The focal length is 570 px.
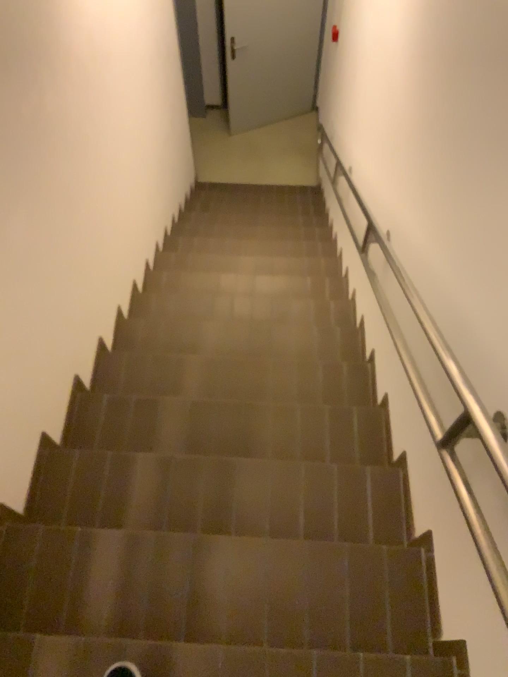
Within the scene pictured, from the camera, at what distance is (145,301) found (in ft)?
10.1

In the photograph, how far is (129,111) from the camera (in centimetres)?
291

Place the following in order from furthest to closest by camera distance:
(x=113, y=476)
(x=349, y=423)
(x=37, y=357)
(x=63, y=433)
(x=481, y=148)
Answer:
(x=349, y=423) > (x=63, y=433) > (x=113, y=476) > (x=37, y=357) > (x=481, y=148)

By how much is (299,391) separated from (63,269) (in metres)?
1.04

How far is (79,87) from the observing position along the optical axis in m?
2.12

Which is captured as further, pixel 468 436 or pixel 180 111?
pixel 180 111

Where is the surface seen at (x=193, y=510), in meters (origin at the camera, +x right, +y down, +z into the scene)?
(-0.18, 0.55, 1.76)

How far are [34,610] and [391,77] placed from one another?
2187 mm

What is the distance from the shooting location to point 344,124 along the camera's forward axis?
363 cm

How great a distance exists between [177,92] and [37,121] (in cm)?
303

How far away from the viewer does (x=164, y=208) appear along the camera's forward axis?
13.1 ft

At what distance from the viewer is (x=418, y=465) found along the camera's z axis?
164 cm

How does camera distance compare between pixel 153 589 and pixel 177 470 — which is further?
pixel 177 470

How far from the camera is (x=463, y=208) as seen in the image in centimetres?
137

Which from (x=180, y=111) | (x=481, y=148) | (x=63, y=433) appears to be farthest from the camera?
(x=180, y=111)

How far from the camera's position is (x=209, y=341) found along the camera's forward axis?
2.71 meters

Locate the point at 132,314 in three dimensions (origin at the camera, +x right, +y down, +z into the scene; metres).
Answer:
(-0.62, -0.09, 2.92)

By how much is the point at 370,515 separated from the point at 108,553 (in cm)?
80

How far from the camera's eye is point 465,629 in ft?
4.03

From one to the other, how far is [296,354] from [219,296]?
0.74 metres

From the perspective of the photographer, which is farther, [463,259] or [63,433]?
[63,433]

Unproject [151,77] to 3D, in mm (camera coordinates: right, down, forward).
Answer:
(-613, -1532, 3410)

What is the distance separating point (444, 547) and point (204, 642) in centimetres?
64
